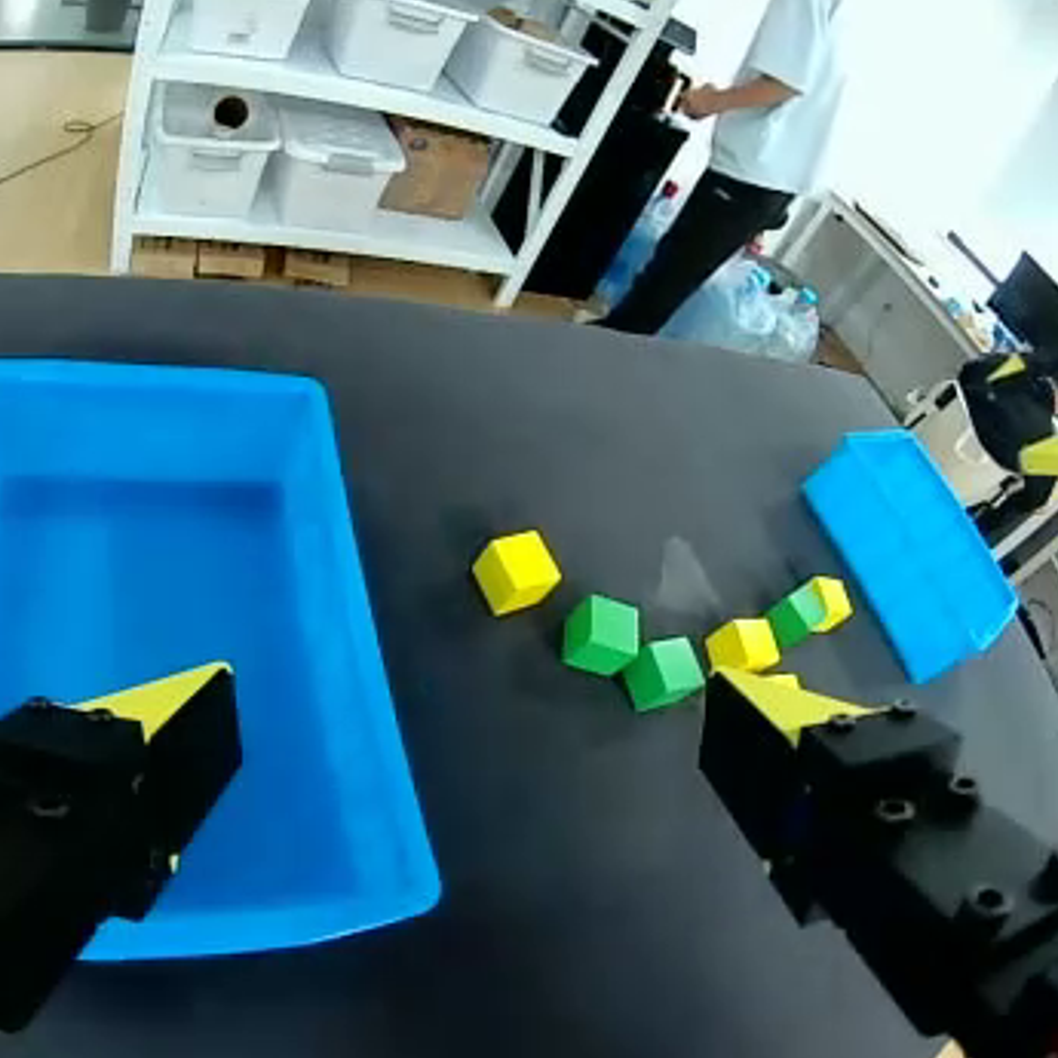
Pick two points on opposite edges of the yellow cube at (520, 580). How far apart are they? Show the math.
Physical span ≈ 3.8 cm
Edges: (500, 540), (533, 606)
Span in pixels = √((533 − 500)² + (606 − 540)²) = 74 px
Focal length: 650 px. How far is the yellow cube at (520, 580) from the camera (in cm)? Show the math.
Depth = focal length × physical span ÷ span in pixels = 650 × 3.8 ÷ 74 = 33.4 cm
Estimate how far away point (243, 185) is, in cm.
137.5
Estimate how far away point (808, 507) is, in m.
0.529
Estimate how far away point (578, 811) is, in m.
0.271
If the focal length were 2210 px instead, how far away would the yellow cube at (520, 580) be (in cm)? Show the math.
Depth = focal length × physical span ÷ span in pixels = 2210 × 3.8 ÷ 74 = 113.5 cm
